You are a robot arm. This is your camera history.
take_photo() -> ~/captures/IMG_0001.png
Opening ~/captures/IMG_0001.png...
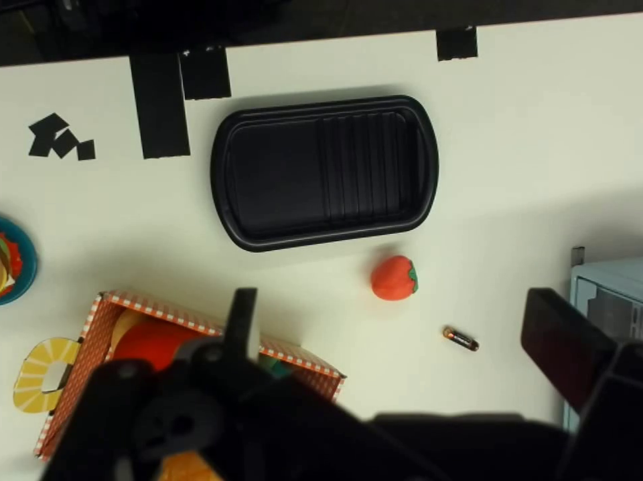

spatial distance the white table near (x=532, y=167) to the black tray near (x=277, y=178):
0.317m.
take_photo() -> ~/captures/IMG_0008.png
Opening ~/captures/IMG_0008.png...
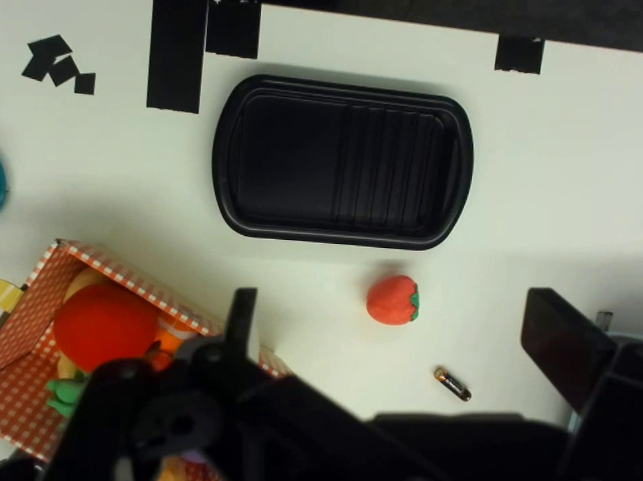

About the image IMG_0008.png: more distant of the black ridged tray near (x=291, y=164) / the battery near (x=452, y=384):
The battery.
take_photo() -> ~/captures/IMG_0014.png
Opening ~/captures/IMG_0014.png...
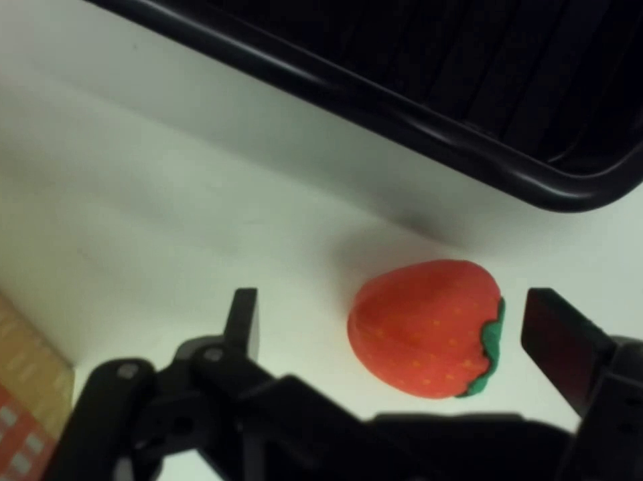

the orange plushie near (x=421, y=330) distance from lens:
0.162m.
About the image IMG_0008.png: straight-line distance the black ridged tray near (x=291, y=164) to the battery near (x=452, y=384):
0.315m.
